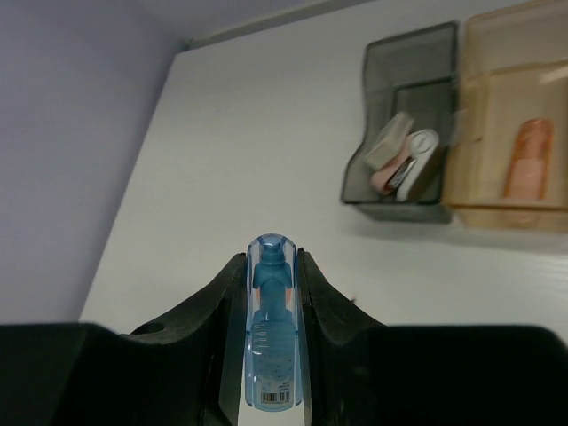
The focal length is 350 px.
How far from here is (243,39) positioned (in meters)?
0.56

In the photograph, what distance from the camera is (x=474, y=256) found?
0.28m

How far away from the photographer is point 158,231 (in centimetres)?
52.4

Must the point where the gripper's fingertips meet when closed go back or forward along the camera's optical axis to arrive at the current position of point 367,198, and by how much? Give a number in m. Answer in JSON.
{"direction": "forward", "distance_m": 0.160}

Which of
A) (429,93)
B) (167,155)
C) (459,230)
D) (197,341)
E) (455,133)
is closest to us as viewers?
(197,341)

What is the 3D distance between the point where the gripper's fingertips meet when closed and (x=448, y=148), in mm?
183

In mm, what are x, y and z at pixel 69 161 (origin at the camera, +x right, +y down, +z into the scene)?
(-347, -87, 557)

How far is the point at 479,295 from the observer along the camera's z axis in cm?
26.9

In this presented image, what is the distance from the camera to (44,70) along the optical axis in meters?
0.52

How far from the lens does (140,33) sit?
0.62m

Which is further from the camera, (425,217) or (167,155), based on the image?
(167,155)

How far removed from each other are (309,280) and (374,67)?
11.13 inches

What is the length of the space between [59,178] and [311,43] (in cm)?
43.5

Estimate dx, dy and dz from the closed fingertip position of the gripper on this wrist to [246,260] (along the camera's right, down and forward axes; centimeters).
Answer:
(-1.0, -0.2, -1.4)

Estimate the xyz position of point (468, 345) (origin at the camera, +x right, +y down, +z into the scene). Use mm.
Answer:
(17, 12, 32)

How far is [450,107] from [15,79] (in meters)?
0.57

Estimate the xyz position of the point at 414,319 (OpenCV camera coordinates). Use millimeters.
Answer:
(107, 86, 291)

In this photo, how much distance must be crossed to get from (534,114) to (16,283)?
2.221 feet

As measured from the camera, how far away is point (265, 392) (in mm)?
121

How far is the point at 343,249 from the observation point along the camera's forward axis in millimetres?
346

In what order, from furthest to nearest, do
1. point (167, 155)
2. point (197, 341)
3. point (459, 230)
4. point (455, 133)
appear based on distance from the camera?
point (167, 155)
point (459, 230)
point (455, 133)
point (197, 341)

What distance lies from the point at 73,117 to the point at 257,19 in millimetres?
336

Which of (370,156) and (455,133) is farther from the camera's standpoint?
(370,156)

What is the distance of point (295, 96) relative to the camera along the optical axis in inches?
17.81

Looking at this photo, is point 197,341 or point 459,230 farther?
point 459,230

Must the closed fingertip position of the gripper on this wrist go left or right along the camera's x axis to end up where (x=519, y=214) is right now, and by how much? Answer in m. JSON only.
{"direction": "right", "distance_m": 0.155}

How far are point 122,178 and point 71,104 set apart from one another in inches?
5.61
